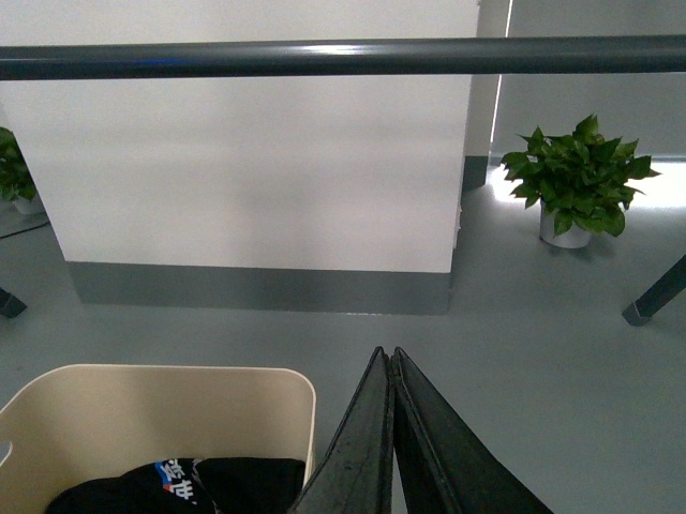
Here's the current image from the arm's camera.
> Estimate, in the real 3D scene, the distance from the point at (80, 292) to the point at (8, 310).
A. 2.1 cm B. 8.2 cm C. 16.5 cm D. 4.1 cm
C.
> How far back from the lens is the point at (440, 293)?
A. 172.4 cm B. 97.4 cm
B.
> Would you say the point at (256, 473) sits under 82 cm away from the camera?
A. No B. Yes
B.
